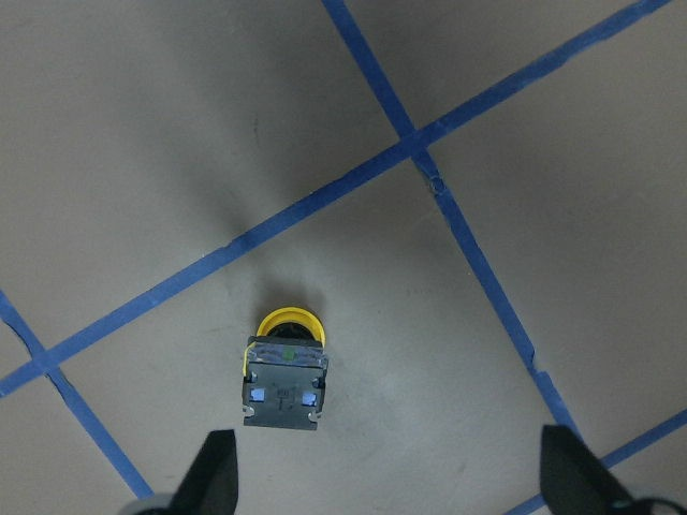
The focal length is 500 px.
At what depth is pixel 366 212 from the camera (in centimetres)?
27.8

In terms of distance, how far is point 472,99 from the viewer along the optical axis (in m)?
0.272

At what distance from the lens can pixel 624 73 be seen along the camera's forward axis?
0.905ft

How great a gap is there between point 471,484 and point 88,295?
25.7 cm

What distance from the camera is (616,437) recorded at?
31.6cm

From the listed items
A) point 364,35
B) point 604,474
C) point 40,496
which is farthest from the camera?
point 40,496

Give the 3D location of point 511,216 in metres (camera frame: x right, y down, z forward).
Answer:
(0.094, -0.023, 0.285)

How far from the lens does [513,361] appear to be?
0.988 feet

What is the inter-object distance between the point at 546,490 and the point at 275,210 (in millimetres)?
189

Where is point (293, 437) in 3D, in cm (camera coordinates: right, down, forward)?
(-3.3, 10.9, 30.0)

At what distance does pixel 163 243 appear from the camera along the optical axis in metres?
0.273

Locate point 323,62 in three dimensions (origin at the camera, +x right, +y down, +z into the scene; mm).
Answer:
(-13, -103, 263)

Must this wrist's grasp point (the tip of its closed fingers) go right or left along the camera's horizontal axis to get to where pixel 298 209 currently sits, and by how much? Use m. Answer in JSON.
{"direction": "left", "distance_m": 0.039}

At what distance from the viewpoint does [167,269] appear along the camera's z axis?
27.6 cm

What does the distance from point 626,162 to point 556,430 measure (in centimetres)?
20.6

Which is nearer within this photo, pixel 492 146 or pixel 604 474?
pixel 604 474

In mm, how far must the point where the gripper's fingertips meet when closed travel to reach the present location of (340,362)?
134

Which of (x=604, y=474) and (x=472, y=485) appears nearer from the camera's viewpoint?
(x=604, y=474)

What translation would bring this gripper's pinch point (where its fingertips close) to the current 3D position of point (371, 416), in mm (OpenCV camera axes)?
(3, 39, 140)

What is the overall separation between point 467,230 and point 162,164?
172mm

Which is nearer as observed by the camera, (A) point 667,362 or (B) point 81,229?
(B) point 81,229

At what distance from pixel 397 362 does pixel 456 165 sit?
0.119 meters

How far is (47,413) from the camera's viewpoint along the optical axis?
0.285 metres

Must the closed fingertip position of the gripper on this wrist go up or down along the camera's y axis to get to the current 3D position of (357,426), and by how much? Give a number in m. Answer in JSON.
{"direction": "down", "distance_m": 0.045}

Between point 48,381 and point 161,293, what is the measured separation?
0.083 meters

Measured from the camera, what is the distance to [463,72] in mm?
269

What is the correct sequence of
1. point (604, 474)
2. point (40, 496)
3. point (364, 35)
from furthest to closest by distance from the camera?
point (40, 496) > point (364, 35) > point (604, 474)
